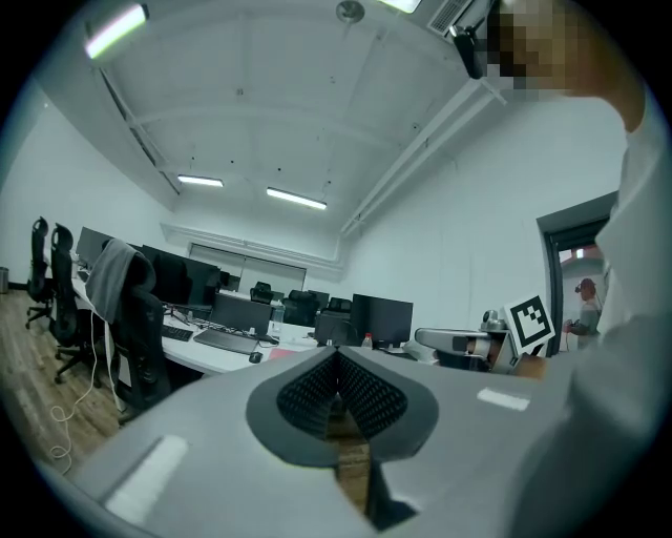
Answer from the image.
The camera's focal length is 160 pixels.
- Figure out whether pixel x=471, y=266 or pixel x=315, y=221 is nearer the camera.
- Pixel x=471, y=266
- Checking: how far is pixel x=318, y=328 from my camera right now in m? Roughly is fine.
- Approximately 1.2 m
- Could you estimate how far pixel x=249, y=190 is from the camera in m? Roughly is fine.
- Approximately 3.6 m
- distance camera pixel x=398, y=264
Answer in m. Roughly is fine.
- Approximately 2.1 m
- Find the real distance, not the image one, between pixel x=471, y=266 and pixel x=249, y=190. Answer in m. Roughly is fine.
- Approximately 4.6 m
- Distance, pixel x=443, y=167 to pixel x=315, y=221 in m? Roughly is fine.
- Approximately 3.4 m
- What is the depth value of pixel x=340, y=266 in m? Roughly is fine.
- Approximately 4.4 m
